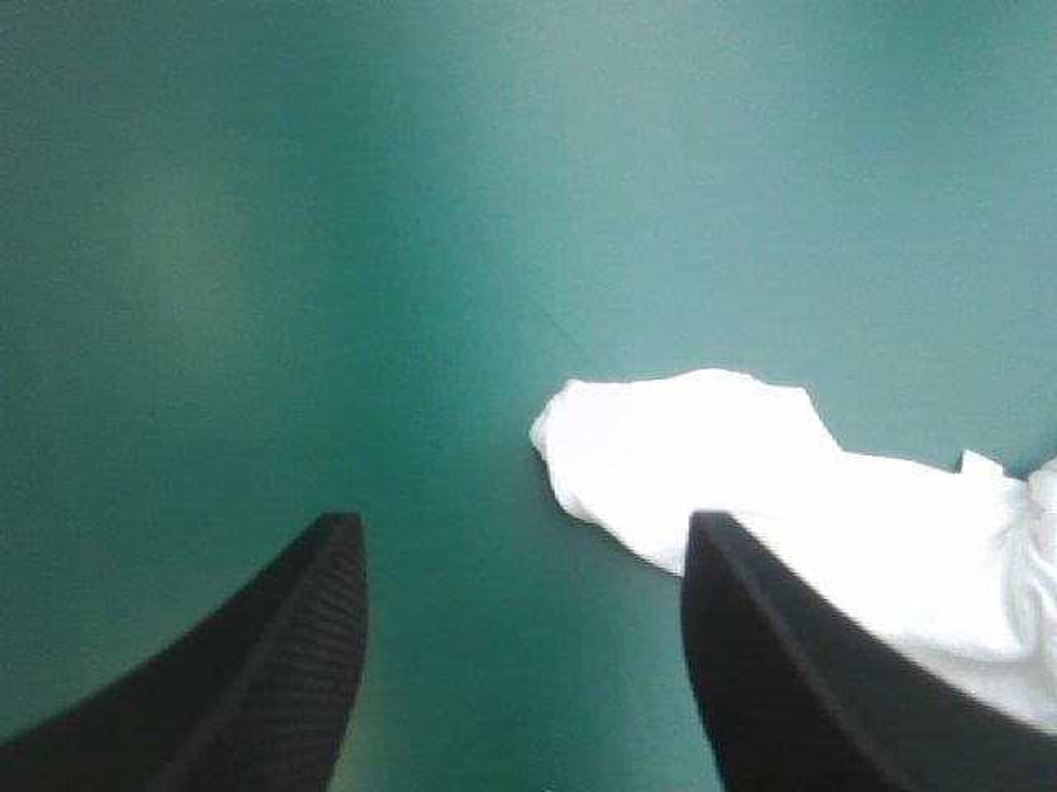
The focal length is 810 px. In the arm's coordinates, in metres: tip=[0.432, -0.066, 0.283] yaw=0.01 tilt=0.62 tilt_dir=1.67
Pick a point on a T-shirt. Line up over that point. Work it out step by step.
T-shirt: pixel (791, 497)
Going straight down, the gripper lands at: (565, 565)
Gap right in the image ≈ 0.087 m
Gap up in the image ≈ 0.023 m
Image right, in the arm's axes = (cos(yaw), sin(yaw)) = (cos(0.01), sin(0.01)) = (1.000, 0.010)
Image up, in the arm's axes = (-sin(yaw), cos(yaw)) = (-0.010, 1.000)
Move = gap right × image right + gap up × image up = 0.087 × (1.000, 0.010) + 0.023 × (-0.010, 1.000) = (0.087, 0.024) m
Goal = tip + move = (0.432, -0.066) + (0.087, 0.024) = (0.519, -0.042) m
Distance to move = √(0.087² + 0.024²) = 0.090 m
Lined up to begin with (within 0.02 m)? 0.090 ≥ 0.02, so no
